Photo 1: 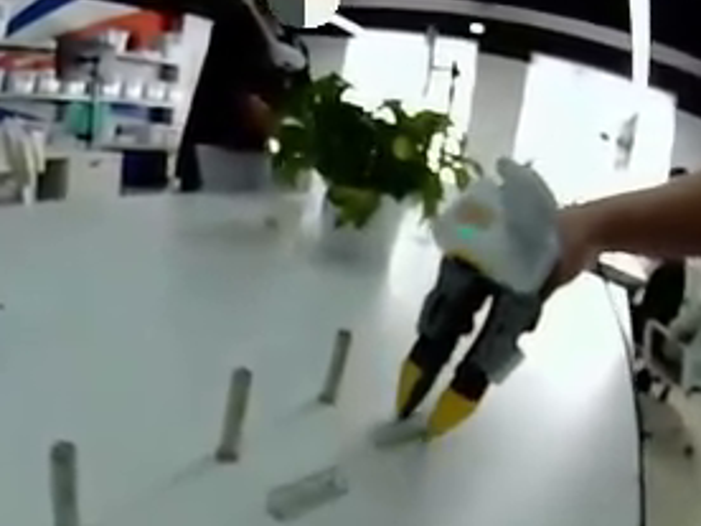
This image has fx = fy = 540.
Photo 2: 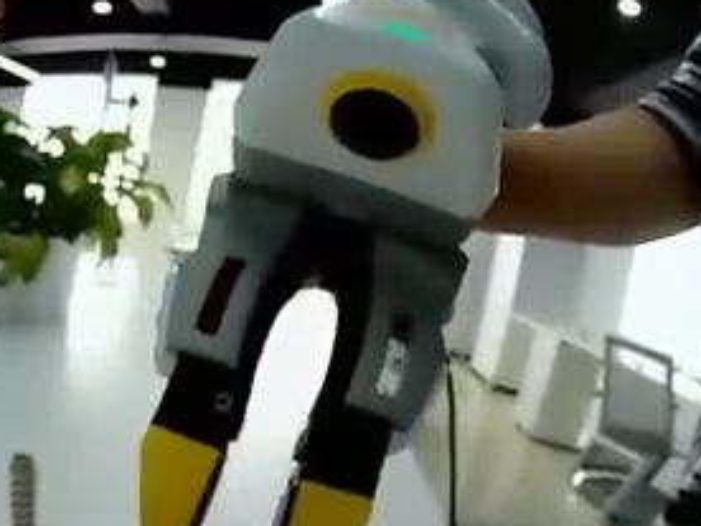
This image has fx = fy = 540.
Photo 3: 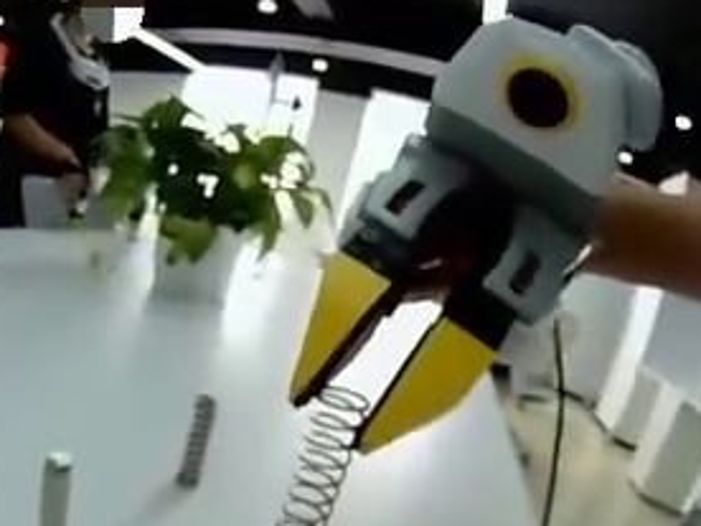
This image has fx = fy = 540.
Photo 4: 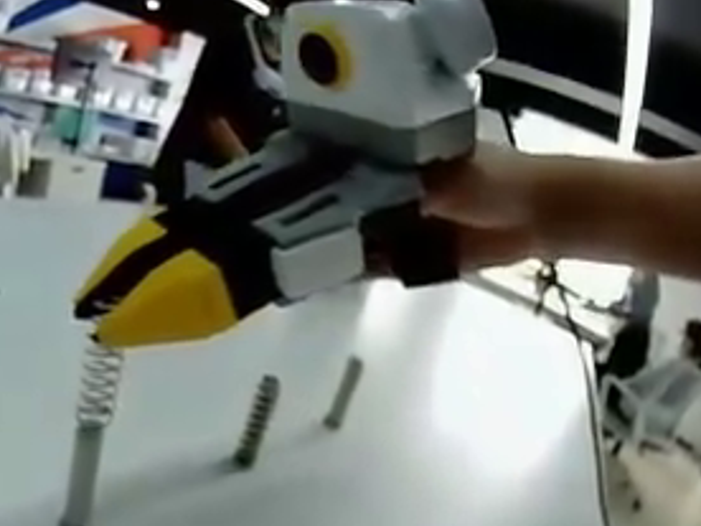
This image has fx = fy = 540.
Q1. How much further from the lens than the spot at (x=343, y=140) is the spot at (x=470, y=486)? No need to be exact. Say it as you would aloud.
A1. seventeen centimetres

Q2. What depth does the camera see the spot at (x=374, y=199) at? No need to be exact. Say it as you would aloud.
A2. twenty-one centimetres

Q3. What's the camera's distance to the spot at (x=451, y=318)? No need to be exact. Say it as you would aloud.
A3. one hundred twelve centimetres

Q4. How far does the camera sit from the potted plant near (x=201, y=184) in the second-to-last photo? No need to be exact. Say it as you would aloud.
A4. eighty-four centimetres

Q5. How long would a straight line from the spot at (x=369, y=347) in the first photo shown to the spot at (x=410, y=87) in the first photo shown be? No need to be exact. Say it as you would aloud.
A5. five hundred fifty-six centimetres

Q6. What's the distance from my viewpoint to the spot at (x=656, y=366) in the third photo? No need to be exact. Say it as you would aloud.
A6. four hundred fifty-one centimetres

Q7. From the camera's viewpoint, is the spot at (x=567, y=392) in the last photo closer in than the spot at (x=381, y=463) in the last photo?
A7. no

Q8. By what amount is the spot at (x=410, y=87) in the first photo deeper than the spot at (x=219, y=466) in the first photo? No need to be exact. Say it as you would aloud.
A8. five hundred thirty-nine centimetres

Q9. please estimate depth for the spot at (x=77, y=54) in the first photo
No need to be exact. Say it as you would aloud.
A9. three hundred forty-one centimetres

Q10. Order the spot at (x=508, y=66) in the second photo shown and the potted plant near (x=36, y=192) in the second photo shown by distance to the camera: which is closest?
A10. the spot at (x=508, y=66) in the second photo shown

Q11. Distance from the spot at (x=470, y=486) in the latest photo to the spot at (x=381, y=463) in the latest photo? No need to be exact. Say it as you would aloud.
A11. eight centimetres

